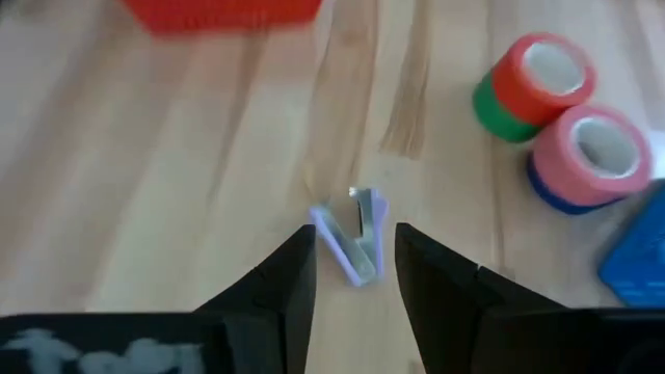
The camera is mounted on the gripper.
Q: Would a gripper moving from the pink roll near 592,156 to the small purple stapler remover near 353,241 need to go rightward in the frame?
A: no
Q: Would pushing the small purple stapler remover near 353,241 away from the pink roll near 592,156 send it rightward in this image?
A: no
